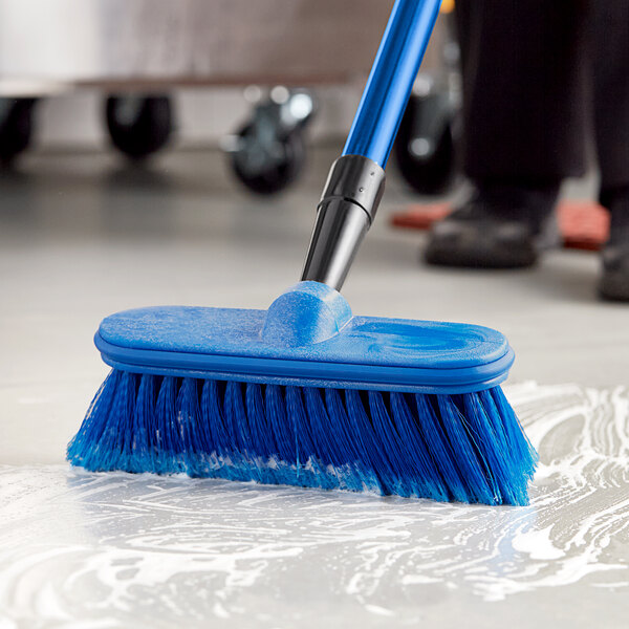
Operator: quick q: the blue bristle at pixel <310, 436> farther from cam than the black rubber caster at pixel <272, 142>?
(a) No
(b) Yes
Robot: a
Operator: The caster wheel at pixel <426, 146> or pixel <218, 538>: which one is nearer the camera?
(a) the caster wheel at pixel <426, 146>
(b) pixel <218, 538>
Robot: b
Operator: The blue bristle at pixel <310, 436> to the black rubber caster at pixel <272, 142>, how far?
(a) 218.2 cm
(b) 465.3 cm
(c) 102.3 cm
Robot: c
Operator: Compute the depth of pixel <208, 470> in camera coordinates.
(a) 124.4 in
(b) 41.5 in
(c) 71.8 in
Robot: b
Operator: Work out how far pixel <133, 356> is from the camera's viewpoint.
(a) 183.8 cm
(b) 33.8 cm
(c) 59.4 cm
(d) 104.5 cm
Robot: d
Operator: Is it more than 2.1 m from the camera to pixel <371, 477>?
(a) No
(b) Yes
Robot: a
